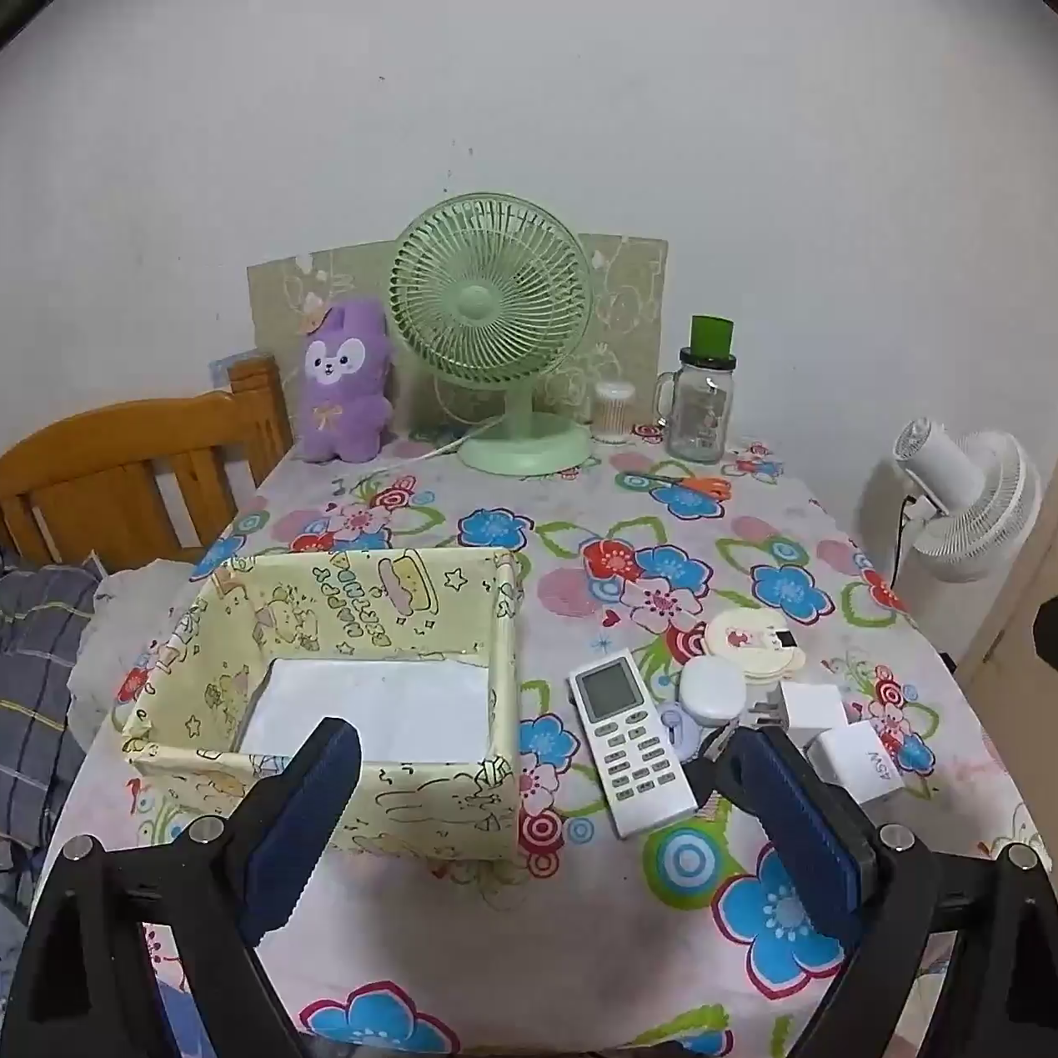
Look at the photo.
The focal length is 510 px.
Prompt: Which of the white remote at (646, 788) and the green lid is at the greater distance from the camera? Tell me briefly.
Response: The green lid is the farther one.

Prompt: How wide is the white remote at (646, 788), for grasping purposes? A rough figure will do. Tell me briefly.
Response: I'd put it at 4 centimeters.

Prompt: How far is the purple plush toy from where the picture was taken? A rough figure will do. Tell me briefly.
Response: The depth is 59 centimeters.

